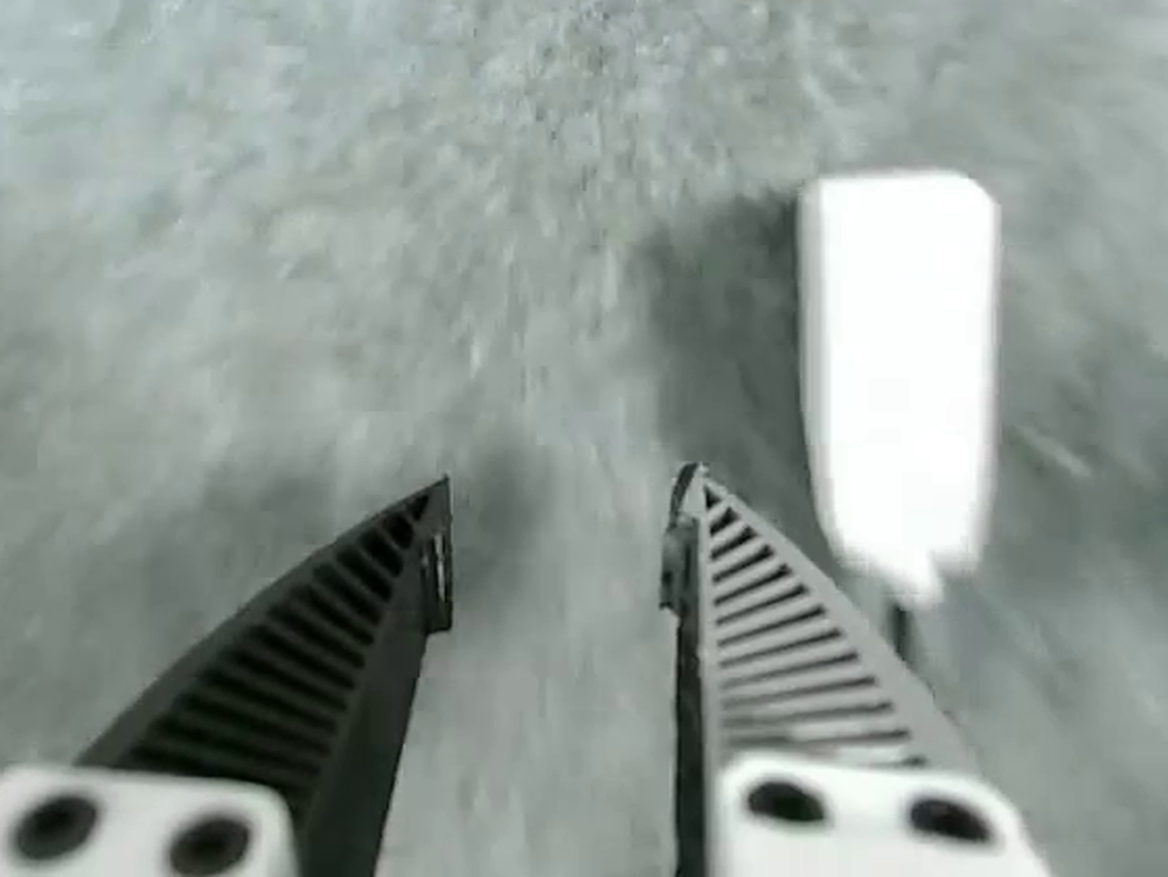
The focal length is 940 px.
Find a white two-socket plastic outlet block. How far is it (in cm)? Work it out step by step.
Pixel: (898, 248)
Endpoints: (898, 173), (898, 599)
Size in pixels = 599 - 173 = 426 px
Actual size ≈ 6.7 cm
Distance = focal length × actual size / size in pixels = 940 × 6.7 / 426 = 14.8 cm
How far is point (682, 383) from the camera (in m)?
0.156
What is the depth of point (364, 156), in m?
0.165
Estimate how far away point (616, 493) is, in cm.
15.8
